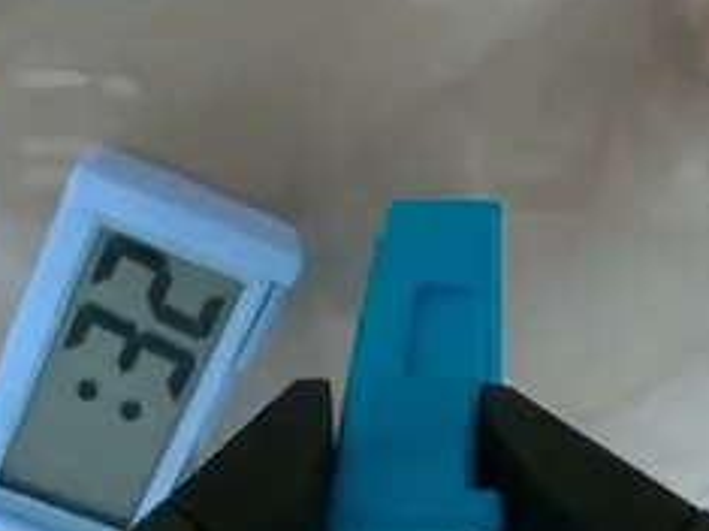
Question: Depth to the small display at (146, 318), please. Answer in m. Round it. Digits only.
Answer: 0.14

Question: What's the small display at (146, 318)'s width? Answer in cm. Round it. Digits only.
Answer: 2

